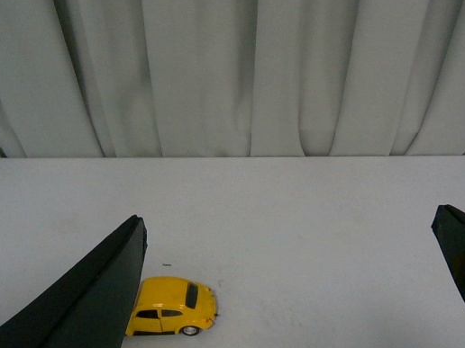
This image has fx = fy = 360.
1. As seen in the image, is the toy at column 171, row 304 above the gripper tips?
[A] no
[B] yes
A
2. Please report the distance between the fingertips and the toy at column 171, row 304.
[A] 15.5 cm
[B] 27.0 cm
B
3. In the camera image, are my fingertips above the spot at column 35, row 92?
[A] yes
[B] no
B
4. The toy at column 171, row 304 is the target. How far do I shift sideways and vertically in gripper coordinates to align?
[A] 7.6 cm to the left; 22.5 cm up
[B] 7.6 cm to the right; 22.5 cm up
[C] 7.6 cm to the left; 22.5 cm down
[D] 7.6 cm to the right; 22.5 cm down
C
